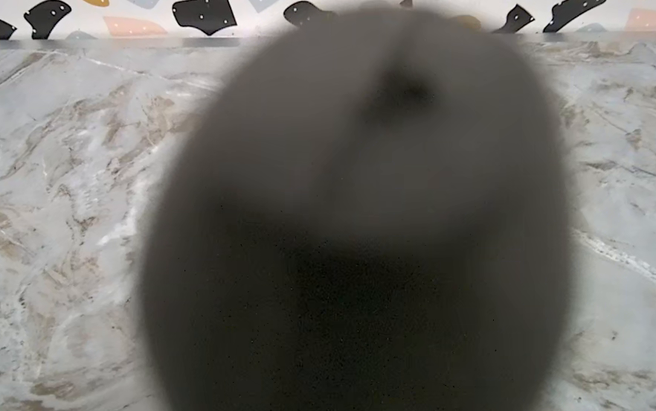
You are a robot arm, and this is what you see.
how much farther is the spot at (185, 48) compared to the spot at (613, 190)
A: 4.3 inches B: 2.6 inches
A
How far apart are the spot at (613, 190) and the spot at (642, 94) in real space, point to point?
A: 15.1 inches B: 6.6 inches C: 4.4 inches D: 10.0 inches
C
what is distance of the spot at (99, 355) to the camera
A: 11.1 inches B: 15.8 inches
A
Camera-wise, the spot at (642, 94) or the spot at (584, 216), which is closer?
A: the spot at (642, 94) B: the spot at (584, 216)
B
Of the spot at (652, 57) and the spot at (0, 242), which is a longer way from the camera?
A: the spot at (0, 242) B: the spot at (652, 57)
B
